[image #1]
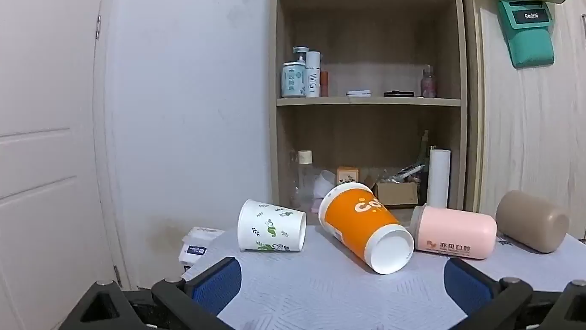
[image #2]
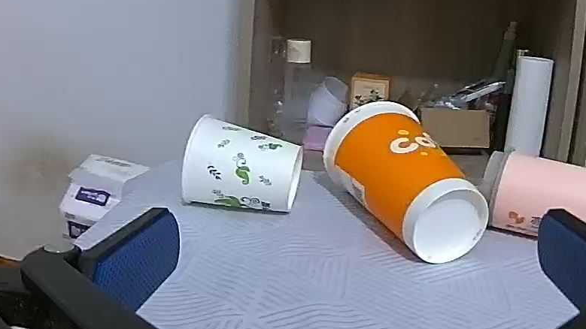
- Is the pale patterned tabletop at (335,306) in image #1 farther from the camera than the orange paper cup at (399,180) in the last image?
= no
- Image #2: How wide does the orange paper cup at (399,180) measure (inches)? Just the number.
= 2.7
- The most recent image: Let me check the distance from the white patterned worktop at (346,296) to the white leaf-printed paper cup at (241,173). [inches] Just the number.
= 5.0
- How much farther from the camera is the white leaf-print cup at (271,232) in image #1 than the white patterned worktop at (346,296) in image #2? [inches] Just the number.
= 3.0
